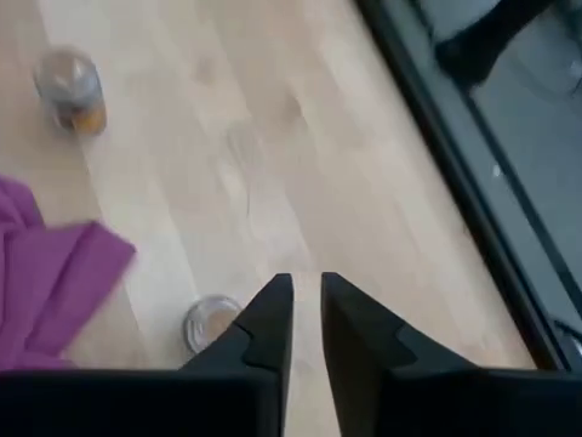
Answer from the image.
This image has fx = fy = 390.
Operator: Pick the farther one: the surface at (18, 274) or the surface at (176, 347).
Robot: surface at (176, 347)
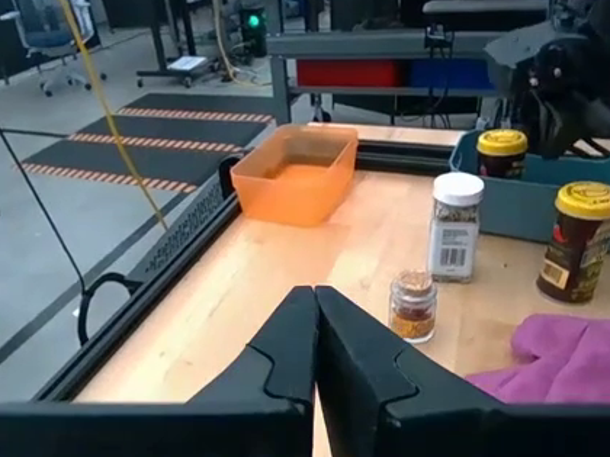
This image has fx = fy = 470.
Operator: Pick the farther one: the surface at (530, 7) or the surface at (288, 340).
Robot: surface at (530, 7)
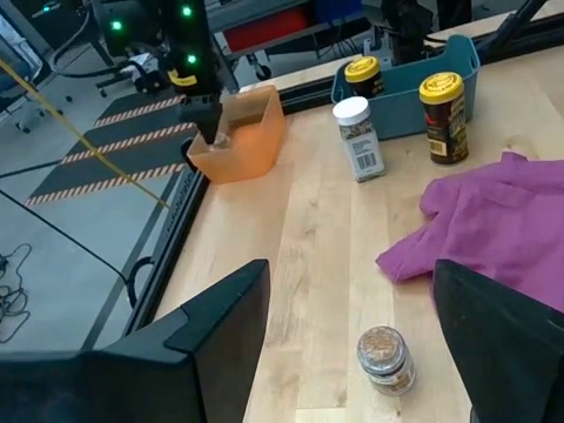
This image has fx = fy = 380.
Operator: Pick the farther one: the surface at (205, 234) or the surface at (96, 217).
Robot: surface at (96, 217)
